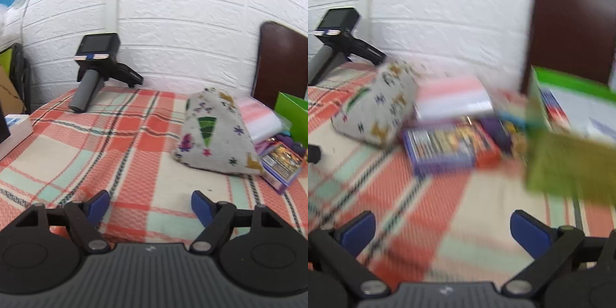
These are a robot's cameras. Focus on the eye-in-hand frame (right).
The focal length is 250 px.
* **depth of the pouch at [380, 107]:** 0.24m
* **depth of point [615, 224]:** 0.19m
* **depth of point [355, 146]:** 0.25m
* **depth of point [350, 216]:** 0.17m
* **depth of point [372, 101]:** 0.25m
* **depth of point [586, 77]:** 0.40m
